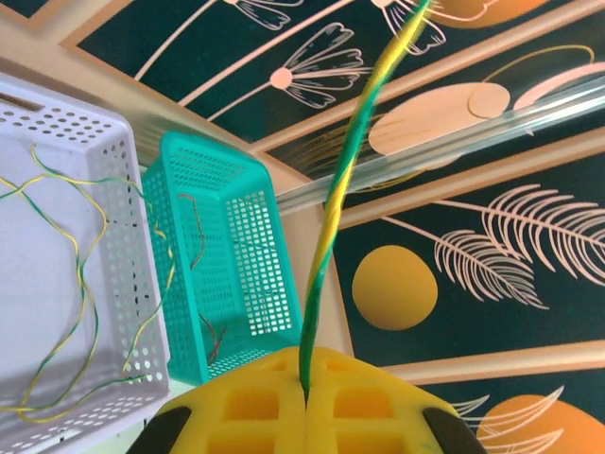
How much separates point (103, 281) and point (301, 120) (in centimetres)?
37.2

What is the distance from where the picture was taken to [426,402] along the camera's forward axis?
66mm

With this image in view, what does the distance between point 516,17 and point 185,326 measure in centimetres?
55.7

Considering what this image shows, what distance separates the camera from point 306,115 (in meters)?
0.59

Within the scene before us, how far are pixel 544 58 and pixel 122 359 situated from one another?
0.71 m

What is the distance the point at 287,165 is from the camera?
0.76 metres

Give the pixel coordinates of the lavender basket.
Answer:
(57, 284)

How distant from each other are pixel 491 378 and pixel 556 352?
0.12 metres

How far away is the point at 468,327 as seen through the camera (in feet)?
2.34

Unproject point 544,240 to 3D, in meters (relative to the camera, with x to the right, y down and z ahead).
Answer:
(0.443, 0.021, 0.671)

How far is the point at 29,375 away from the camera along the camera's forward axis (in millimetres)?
363

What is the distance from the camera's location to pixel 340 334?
0.83 m

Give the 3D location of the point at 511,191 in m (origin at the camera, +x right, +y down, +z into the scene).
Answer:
(0.402, -0.072, 0.707)

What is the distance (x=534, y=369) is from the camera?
25.73 inches

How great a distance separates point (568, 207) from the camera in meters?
0.66

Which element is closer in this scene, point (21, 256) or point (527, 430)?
point (21, 256)

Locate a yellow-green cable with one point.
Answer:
[326, 255]

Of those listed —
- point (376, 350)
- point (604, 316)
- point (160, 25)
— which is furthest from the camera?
point (376, 350)

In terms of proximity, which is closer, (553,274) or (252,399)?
(252,399)
